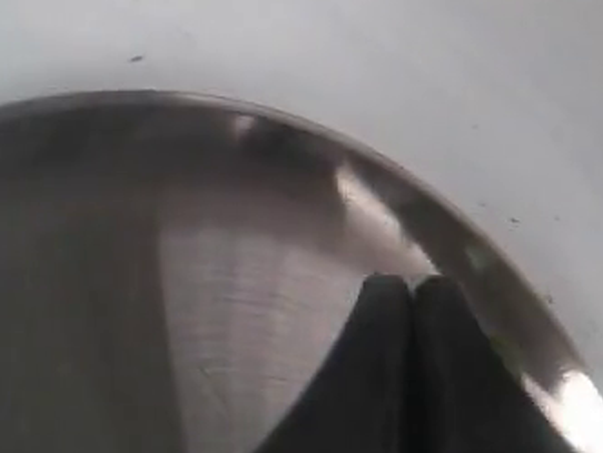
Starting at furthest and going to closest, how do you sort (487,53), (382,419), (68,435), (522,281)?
(487,53) > (522,281) > (68,435) > (382,419)

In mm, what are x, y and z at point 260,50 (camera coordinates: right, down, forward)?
(-11, -47, 239)

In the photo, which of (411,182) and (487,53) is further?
(487,53)

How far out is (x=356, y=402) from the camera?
8.7 cm

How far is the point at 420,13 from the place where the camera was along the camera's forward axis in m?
0.29

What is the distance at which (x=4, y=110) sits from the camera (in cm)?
18.4

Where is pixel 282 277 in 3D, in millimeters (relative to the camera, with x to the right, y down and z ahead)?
(-4, 12, 216)

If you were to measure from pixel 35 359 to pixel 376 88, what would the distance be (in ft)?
0.42

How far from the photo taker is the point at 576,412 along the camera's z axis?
25.9 cm

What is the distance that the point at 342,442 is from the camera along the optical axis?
81 mm

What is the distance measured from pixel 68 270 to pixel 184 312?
27mm

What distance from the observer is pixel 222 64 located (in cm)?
22.9

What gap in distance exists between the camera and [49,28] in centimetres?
20.2

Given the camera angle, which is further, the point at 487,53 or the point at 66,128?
the point at 487,53

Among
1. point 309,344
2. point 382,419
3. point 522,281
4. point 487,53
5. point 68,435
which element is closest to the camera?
point 382,419

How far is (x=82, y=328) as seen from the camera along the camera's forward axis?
18.2cm

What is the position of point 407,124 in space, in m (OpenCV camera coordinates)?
(0.032, -0.030, 0.266)

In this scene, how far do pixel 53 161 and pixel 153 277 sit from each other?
0.104ft

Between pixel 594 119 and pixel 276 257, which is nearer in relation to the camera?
pixel 276 257

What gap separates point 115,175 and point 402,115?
0.10m

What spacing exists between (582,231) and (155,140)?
16.7 cm

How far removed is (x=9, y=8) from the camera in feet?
0.65

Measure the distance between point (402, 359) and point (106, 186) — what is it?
0.363 ft
